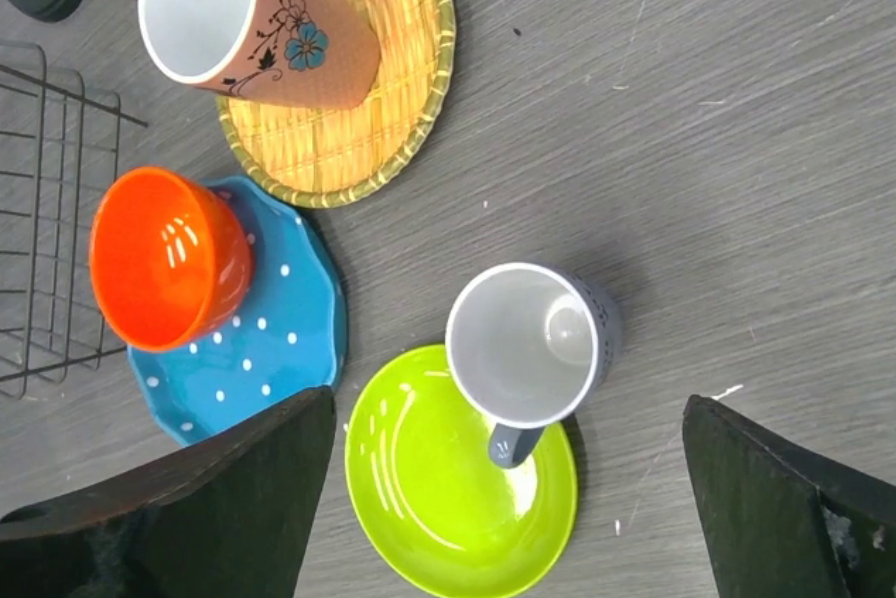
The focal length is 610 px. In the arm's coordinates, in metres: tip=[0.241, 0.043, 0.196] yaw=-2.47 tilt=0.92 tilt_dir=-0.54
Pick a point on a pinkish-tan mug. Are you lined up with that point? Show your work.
Pinkish-tan mug: at (315, 58)
Going straight down, the gripper lands at: (662, 354)
Offset right in the image ~ -0.158 m
Offset up in the image ~ 0.148 m
Image right, in the arm's axes = (cos(yaw), sin(yaw)) = (cos(-2.47), sin(-2.47)) = (-0.783, -0.622)
Image up, in the arm's axes = (-sin(yaw), cos(yaw)) = (0.622, -0.783)
Move = offset right * image right + offset up * image up = -0.158 * (-0.783, -0.622) + 0.148 * (0.622, -0.783) = (0.216, -0.018) m
New position = tip + move = (0.241, 0.043) + (0.216, -0.018) = (0.457, 0.025) m
Distance to move = sqrt(0.216**2 + (-0.018)**2) = 0.217 m
Lined up (within 0.02 m)? 0.217 >= 0.02, so no
